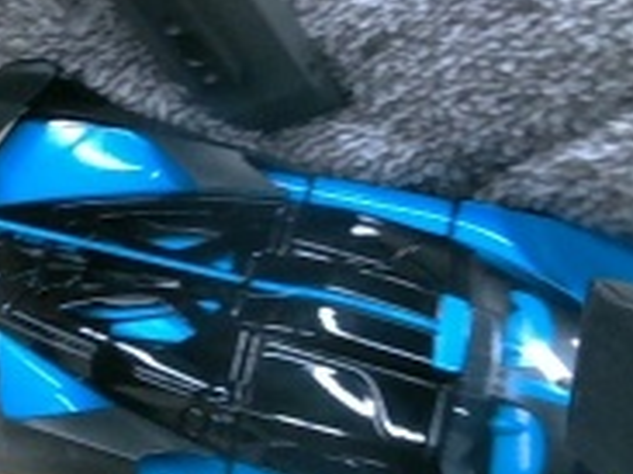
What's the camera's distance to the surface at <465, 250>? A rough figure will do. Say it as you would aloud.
five inches

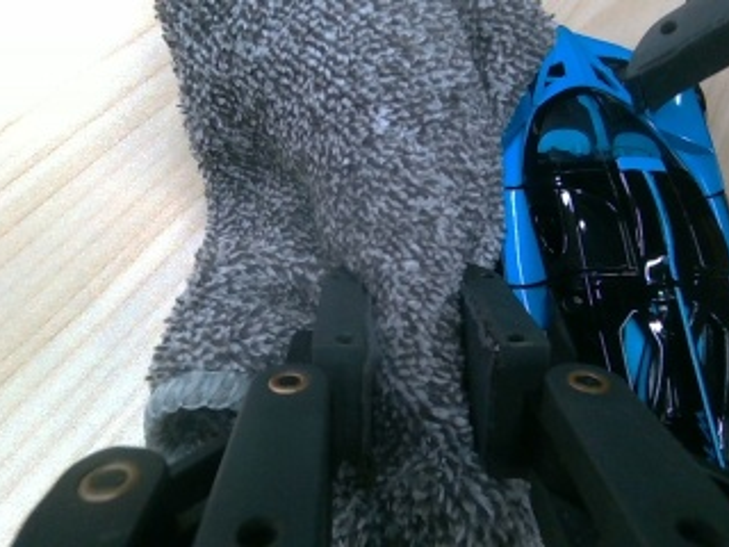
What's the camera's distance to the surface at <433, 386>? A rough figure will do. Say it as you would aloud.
three inches

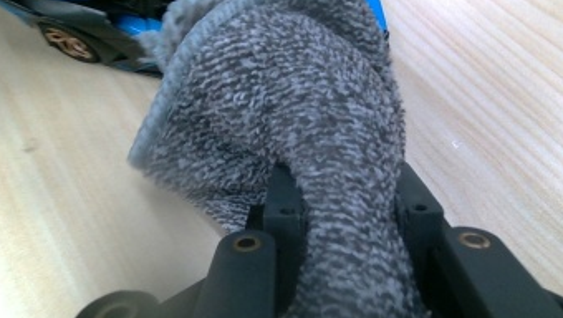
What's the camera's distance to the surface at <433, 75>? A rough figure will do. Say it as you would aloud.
six inches

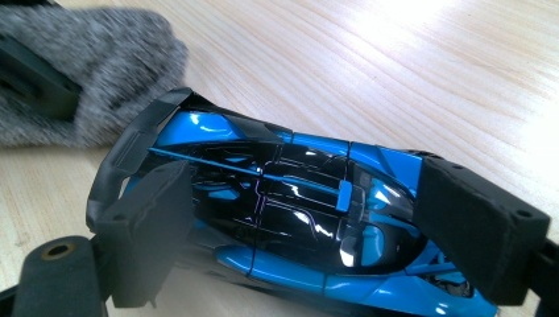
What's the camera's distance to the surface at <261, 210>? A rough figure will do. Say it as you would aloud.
four inches

